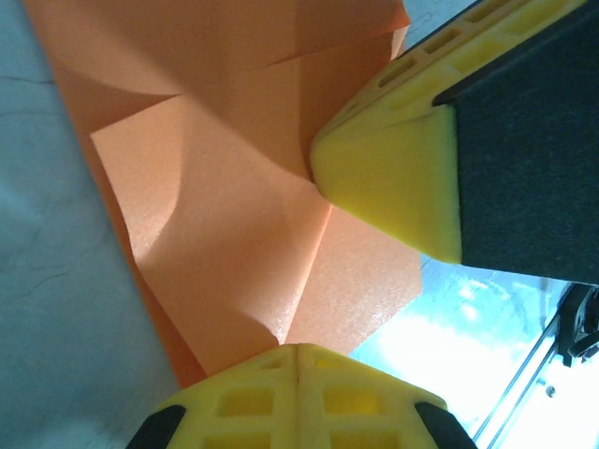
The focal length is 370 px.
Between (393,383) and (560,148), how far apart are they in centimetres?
5.1

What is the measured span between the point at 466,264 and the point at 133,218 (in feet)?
0.224

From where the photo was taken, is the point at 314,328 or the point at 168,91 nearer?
the point at 168,91

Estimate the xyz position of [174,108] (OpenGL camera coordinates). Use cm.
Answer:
(-2.3, 2.3, -7.1)

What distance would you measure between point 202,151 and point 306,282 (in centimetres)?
4.5

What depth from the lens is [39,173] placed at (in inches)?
2.36

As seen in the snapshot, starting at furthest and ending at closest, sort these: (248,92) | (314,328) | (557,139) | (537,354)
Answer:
1. (537,354)
2. (314,328)
3. (248,92)
4. (557,139)

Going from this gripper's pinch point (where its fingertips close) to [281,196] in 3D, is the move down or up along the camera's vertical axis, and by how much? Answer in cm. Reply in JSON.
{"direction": "up", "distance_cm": 4.2}

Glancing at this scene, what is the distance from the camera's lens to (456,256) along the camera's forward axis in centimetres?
7.6

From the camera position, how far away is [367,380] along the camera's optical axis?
71 millimetres

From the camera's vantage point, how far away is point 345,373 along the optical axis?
0.074 m

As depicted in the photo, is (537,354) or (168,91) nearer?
(168,91)

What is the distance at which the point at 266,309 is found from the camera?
0.091 metres

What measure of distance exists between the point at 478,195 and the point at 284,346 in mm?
54

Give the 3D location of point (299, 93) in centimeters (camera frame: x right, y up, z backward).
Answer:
(0.1, 3.2, -8.8)

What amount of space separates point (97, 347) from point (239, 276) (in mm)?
31

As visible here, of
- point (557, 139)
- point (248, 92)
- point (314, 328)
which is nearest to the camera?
point (557, 139)

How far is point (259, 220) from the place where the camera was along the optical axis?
8.8 centimetres

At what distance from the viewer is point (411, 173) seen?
7.0 cm

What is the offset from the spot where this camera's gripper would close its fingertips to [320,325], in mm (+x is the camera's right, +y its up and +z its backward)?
(7, 5, -17)

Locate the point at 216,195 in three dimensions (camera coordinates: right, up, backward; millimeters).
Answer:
(-17, 7, -80)

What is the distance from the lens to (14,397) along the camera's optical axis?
6.4 cm

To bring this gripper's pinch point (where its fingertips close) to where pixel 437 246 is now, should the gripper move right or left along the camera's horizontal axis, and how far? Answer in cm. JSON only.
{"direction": "right", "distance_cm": 2.9}

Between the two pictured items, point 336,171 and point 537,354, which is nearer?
point 336,171

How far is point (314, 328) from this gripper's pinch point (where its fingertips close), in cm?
1.7

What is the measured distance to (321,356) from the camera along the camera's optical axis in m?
0.082

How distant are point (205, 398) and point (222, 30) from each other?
7.1 centimetres
